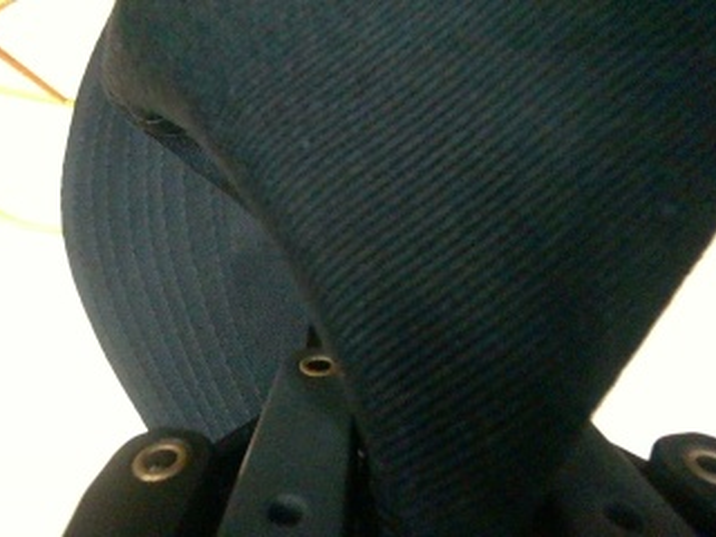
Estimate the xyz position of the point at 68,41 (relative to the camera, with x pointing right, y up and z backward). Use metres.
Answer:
(-0.177, 0.139, -0.286)

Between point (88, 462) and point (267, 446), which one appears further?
point (88, 462)

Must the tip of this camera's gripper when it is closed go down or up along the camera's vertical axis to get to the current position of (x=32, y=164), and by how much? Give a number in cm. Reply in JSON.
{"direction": "up", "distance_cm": 6.9}

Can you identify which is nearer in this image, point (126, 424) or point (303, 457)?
point (303, 457)

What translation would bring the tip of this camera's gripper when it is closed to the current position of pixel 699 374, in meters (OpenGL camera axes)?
(0.182, -0.051, -0.160)

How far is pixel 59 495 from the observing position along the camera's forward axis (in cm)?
26.4

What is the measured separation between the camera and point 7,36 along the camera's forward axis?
0.936 ft

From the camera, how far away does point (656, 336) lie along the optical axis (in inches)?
10.80

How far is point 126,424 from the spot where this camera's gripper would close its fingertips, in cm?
22.2

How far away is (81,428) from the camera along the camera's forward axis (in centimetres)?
26.8

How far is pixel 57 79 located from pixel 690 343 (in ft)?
1.301

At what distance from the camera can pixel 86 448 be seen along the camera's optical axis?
0.267m

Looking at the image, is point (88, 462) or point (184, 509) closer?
point (184, 509)

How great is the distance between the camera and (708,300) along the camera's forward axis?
0.907 feet

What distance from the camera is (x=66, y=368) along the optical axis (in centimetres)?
27.1

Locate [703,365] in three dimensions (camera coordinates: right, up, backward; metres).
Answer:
(0.188, -0.053, -0.273)

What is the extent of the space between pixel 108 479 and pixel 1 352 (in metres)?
0.277

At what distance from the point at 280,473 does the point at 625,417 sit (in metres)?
0.266

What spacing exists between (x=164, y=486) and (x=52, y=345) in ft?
0.866

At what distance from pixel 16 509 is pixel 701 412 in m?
0.381

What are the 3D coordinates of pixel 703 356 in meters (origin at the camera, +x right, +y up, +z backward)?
(0.188, -0.048, -0.273)

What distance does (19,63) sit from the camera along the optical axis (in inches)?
11.04

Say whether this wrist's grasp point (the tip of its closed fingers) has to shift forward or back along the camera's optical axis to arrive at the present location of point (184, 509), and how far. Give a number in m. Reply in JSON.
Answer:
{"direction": "back", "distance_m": 0.057}

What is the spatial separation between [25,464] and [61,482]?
23mm

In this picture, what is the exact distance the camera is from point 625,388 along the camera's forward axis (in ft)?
0.890
